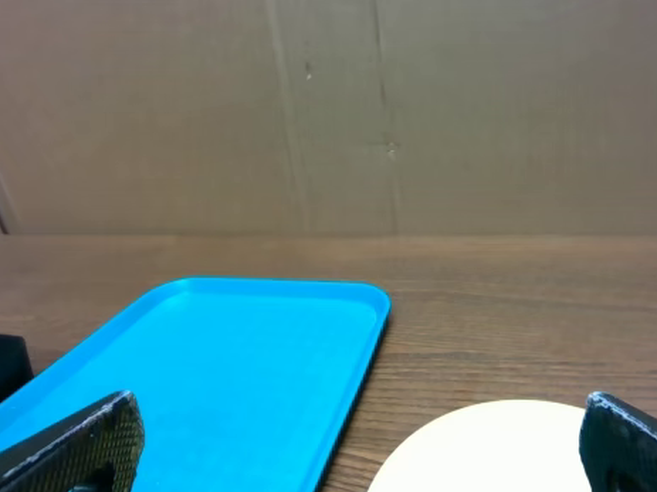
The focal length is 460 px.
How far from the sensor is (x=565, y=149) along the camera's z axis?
51.8cm

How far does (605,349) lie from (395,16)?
16.50 inches

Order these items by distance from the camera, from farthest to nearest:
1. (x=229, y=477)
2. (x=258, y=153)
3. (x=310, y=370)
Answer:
(x=258, y=153), (x=310, y=370), (x=229, y=477)

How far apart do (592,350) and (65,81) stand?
0.818m

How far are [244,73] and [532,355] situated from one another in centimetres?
50.4

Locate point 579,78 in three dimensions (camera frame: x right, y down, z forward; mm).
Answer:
(276, -184, 485)

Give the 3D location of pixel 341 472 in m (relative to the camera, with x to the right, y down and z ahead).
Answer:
(0.009, 0.147, 0.297)

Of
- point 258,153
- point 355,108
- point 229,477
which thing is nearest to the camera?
point 229,477

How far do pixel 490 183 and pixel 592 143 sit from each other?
0.400 feet

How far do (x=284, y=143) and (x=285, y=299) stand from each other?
0.246m

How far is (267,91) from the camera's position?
630mm

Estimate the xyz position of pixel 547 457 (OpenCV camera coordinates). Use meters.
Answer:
(0.128, 0.123, 0.258)

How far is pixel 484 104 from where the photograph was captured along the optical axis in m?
0.532

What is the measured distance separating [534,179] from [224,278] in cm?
39.1

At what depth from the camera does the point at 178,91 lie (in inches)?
26.90

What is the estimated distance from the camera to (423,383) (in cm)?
35.9

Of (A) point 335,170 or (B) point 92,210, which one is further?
(B) point 92,210

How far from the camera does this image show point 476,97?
533 millimetres

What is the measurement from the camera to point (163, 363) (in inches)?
17.47

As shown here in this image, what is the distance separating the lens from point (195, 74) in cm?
66.1

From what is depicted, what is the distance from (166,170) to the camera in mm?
750

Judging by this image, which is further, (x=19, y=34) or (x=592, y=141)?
(x=19, y=34)

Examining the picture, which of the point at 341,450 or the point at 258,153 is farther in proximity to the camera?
the point at 258,153
